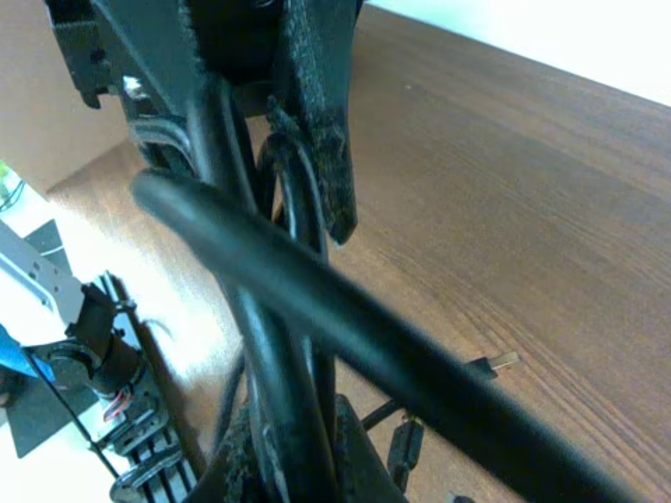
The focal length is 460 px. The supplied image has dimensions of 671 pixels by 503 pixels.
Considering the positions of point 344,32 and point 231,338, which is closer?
point 344,32

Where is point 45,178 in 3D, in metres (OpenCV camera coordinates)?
(-0.587, -0.148, 0.877)

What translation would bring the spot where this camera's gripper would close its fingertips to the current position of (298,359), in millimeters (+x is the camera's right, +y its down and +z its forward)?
(0, -18, -24)

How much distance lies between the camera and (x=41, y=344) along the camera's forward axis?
41.6cm

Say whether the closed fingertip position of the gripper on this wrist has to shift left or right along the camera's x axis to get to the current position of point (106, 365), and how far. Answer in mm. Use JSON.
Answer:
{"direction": "left", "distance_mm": 248}

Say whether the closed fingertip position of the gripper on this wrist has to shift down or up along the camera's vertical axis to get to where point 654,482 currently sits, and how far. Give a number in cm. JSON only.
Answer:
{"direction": "down", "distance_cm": 15.5}

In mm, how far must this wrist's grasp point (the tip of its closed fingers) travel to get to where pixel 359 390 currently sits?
412

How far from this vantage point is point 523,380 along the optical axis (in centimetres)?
45.7

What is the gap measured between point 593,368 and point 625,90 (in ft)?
1.427

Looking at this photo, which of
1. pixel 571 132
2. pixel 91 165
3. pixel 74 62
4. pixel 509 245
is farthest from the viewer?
pixel 91 165

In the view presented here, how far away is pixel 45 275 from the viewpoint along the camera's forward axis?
398 millimetres

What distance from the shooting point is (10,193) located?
2.143 m

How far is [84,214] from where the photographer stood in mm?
807

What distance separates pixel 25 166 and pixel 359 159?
2.152 ft

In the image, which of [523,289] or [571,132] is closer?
[523,289]

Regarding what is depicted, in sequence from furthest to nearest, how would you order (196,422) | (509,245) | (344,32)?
(509,245), (196,422), (344,32)

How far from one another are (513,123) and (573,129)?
79mm

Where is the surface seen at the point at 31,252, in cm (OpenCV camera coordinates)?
(-27.3, 0.1, 38.8)

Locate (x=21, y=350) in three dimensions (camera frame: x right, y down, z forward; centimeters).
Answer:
(-30.3, 9.5, 41.7)

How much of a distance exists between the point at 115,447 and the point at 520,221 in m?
0.541

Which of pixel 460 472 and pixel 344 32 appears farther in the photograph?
pixel 460 472

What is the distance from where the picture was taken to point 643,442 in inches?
15.90

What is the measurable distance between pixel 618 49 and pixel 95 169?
91.6 centimetres

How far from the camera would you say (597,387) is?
43.8 cm

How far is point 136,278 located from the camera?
674 millimetres

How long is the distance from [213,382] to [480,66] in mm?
659

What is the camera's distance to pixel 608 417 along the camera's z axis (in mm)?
421
